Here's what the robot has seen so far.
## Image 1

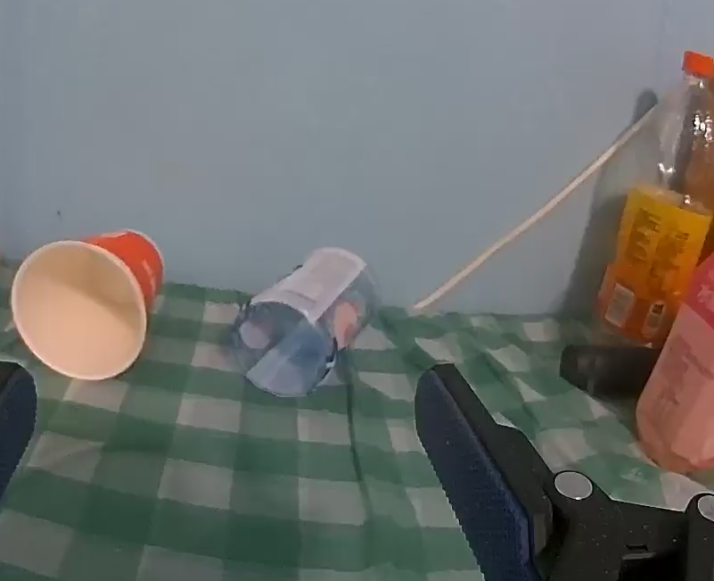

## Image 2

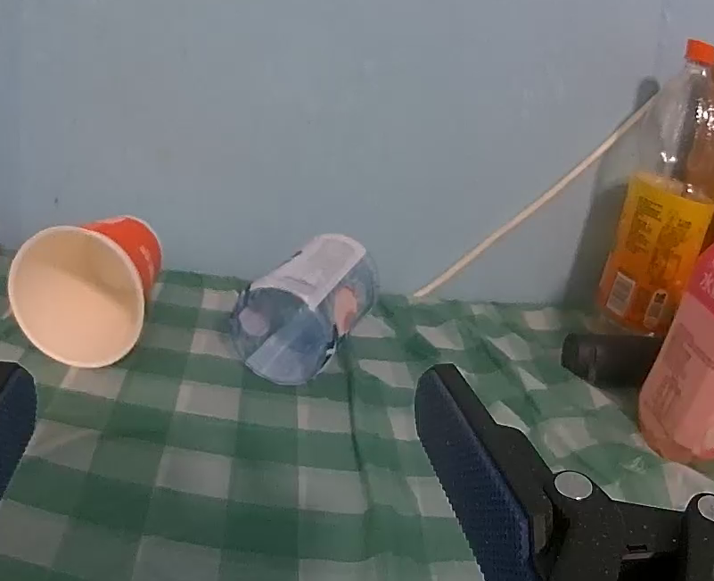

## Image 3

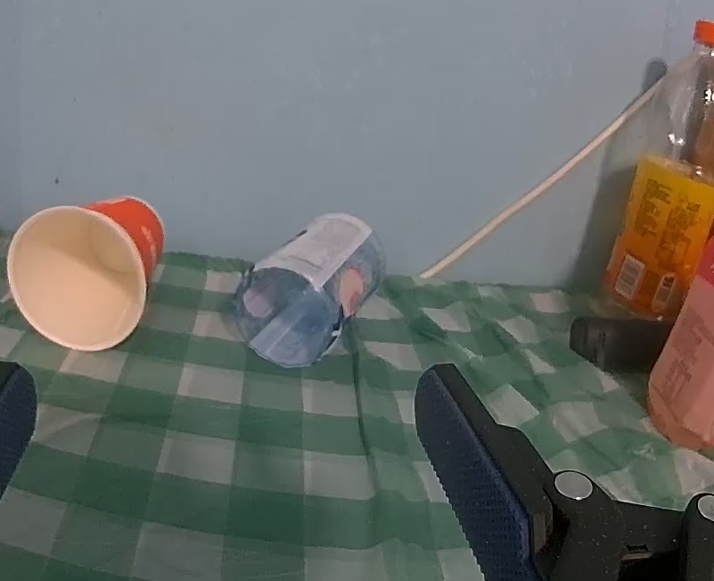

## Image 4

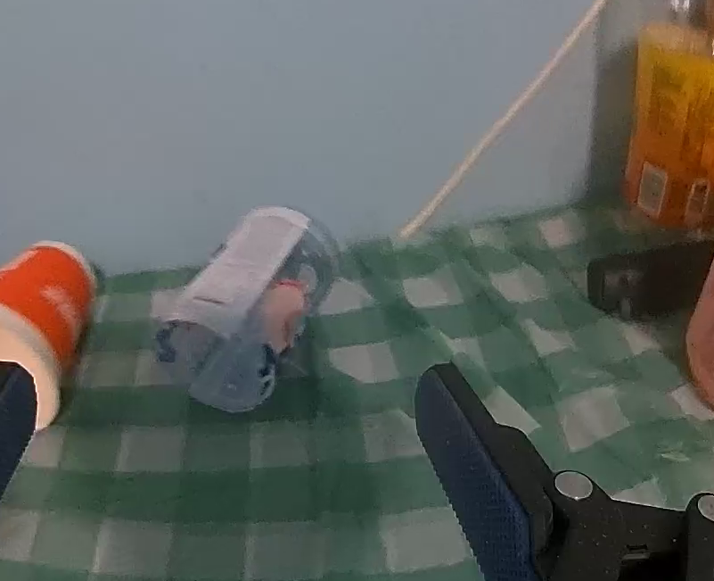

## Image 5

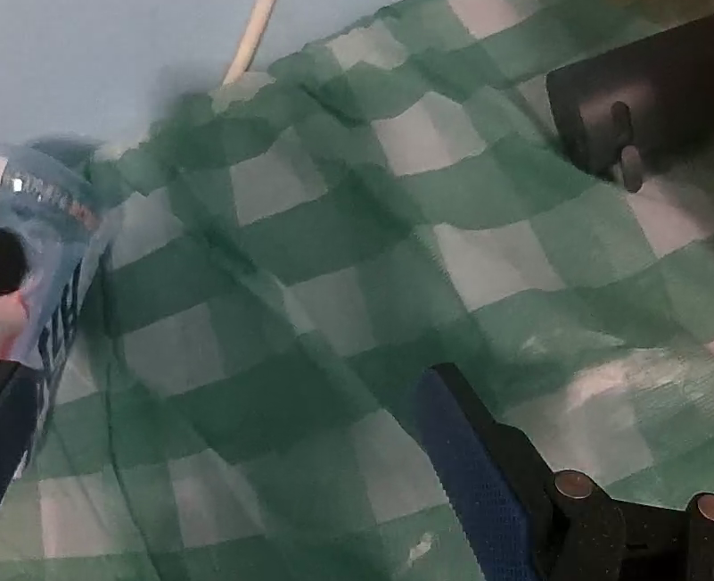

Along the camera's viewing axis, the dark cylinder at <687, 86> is 5.6 inches out.
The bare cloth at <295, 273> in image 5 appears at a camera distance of 6.9 inches.
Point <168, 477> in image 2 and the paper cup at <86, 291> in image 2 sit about 6.7 inches from each other.
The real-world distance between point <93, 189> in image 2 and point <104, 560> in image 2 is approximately 12.2 inches.
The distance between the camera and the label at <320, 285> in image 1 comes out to 13.7 inches.
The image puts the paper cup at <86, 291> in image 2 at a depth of 13.9 inches.
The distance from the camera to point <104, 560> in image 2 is 7.7 inches.
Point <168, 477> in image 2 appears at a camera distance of 9.8 inches.
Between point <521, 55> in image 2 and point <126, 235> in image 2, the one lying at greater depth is point <521, 55> in image 2.
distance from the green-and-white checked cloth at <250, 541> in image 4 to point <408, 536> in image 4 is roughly 2.8 inches
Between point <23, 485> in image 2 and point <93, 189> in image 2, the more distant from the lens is point <93, 189> in image 2.
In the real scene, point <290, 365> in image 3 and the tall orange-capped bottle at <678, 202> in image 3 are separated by 13.0 inches, point to point.
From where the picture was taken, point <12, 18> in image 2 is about 13.0 inches away.
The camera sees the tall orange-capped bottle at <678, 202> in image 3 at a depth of 15.4 inches.
